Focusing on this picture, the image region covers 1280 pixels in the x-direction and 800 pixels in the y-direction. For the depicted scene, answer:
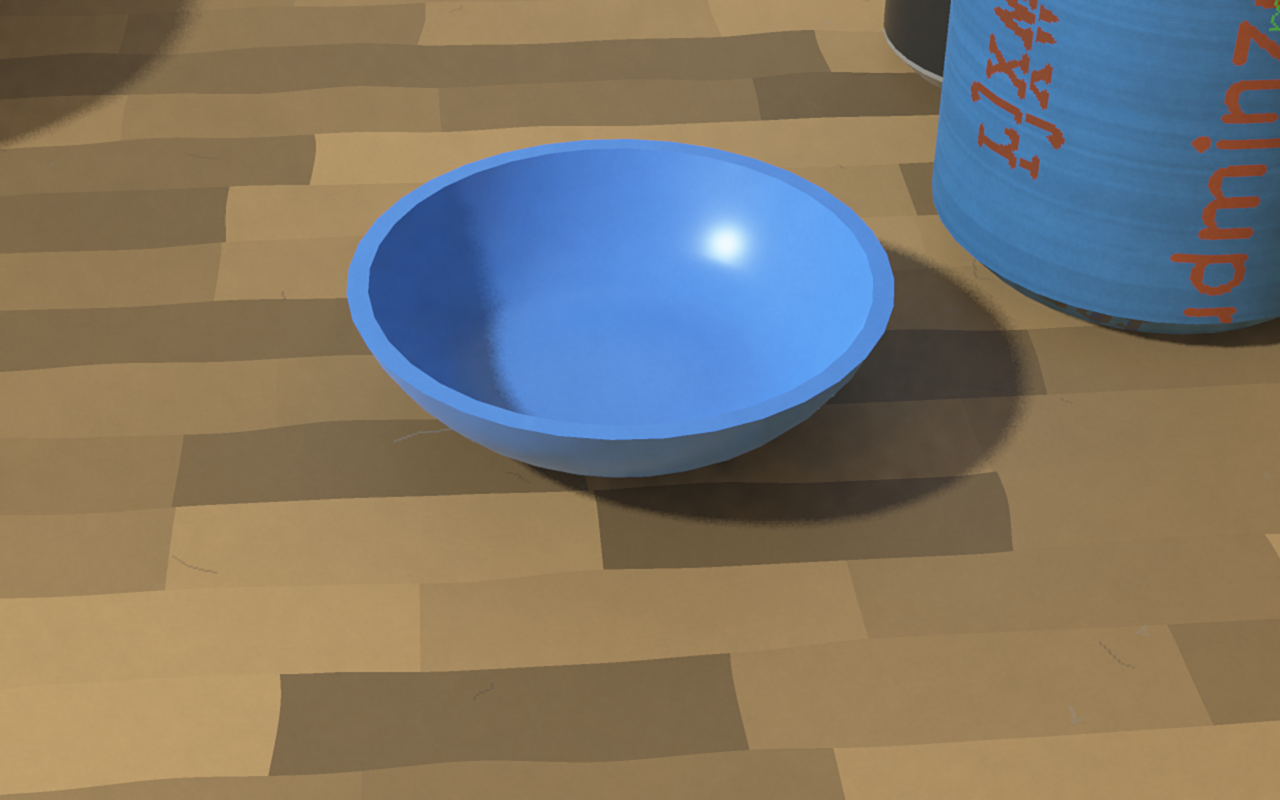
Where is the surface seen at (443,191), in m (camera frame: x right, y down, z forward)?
(-0.030, -0.032, 0.321)

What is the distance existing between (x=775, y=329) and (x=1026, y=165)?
0.04m

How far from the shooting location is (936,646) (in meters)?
0.27

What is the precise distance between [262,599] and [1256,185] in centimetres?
15.3

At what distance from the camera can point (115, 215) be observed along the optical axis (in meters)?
0.35

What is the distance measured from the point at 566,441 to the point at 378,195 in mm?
102

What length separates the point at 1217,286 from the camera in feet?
1.04

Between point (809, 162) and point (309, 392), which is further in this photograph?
point (809, 162)

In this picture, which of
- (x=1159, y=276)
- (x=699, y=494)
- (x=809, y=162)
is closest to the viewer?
(x=699, y=494)

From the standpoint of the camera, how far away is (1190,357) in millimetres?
323

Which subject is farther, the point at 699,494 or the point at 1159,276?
the point at 1159,276

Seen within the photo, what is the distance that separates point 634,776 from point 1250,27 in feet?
0.44

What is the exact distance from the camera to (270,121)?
0.38 m

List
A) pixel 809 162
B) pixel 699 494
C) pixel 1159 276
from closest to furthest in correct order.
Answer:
pixel 699 494
pixel 1159 276
pixel 809 162

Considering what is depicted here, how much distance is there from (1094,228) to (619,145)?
74mm

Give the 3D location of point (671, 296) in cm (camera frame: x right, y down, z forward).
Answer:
(0.5, -1.6, 32.7)

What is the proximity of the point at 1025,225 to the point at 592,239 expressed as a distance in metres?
0.07

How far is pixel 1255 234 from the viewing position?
1.020 feet

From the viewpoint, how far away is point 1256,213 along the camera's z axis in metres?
0.31

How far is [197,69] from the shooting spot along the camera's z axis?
0.40 metres

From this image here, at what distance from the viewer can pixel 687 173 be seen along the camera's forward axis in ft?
1.08

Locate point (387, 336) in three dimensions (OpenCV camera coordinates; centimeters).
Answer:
(-3.5, -0.9, 29.5)
